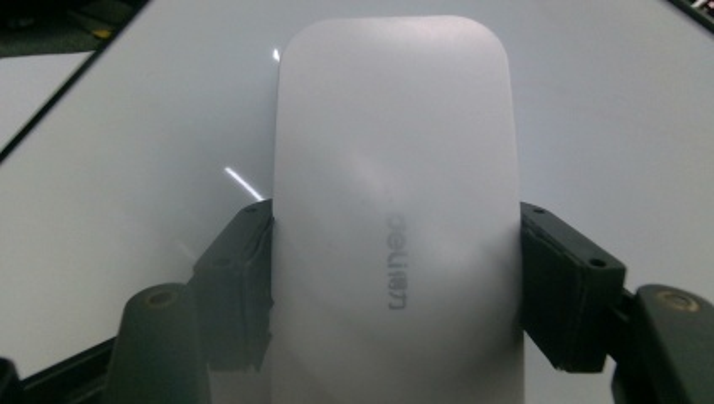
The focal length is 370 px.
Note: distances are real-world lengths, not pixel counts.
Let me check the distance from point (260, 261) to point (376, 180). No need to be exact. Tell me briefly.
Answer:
The 3D distance between point (260, 261) and point (376, 180) comes to 0.03 meters.
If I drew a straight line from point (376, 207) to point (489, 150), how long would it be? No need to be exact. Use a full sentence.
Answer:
The vector from point (376, 207) to point (489, 150) has a length of 0.03 meters.
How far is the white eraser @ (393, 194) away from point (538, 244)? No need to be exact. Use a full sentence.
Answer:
The Euclidean distance from the white eraser @ (393, 194) to point (538, 244) measures 0.03 meters.
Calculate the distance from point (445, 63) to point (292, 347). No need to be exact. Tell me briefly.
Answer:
From point (445, 63) to point (292, 347) it is 0.08 meters.
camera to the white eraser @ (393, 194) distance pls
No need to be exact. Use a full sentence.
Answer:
The white eraser @ (393, 194) has a depth from the camera of 0.09 meters.
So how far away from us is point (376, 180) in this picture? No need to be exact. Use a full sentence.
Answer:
Seen from the camera, point (376, 180) lies at a depth of 0.09 meters.
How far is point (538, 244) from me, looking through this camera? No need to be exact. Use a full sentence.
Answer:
The estimated depth of point (538, 244) from the camera is 0.08 meters.
